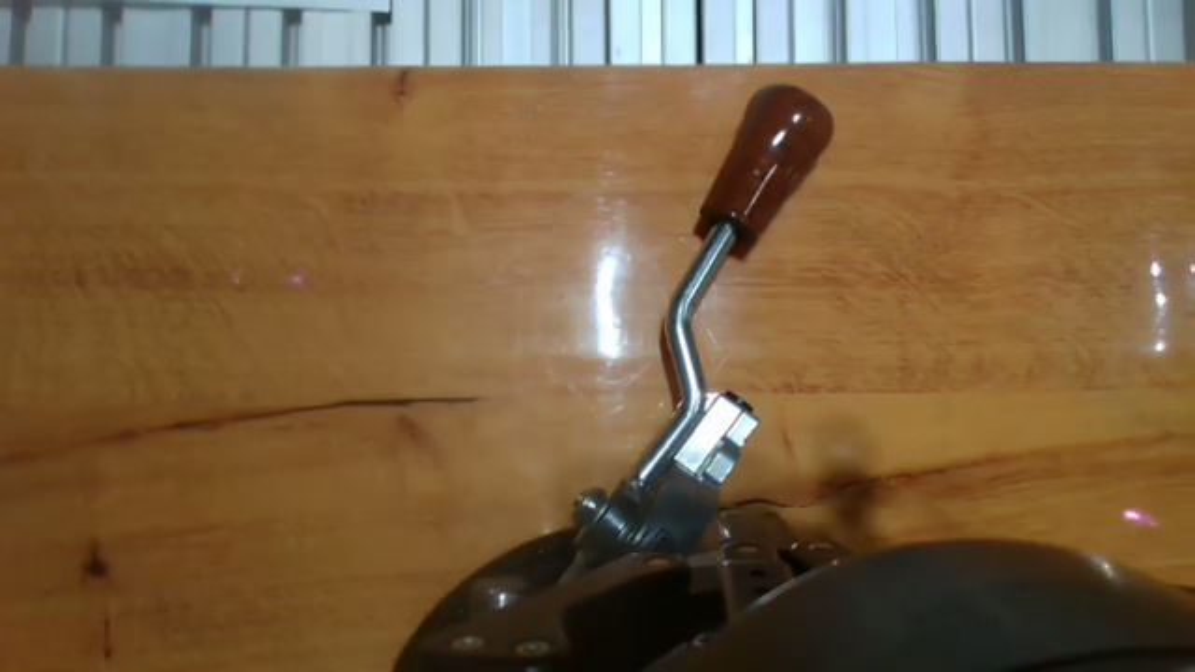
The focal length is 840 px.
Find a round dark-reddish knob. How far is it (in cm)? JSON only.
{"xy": [787, 129], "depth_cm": 37.6}
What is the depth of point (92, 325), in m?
0.411
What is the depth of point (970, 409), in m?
0.411
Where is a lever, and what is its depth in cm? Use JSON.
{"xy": [654, 516], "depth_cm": 32.3}
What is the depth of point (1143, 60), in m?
0.426
